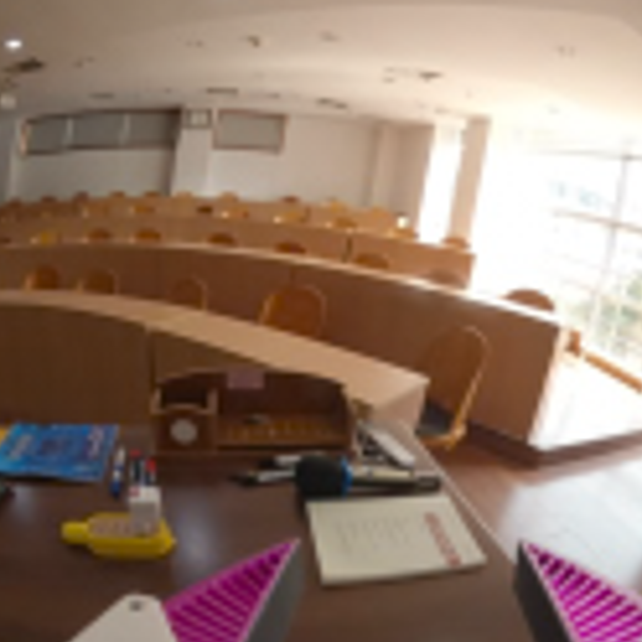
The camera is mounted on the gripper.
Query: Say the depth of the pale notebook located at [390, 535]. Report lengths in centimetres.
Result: Somewhere near 65 cm.
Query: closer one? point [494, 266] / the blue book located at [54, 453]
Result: The blue book located at [54, 453] sits closer.
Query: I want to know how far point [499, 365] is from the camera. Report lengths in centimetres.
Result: 266 cm.
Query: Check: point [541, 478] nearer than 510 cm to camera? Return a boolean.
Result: True
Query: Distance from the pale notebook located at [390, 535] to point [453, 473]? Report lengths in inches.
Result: It comes to 80 in.
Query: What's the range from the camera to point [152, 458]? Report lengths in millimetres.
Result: Estimated at 814 mm.
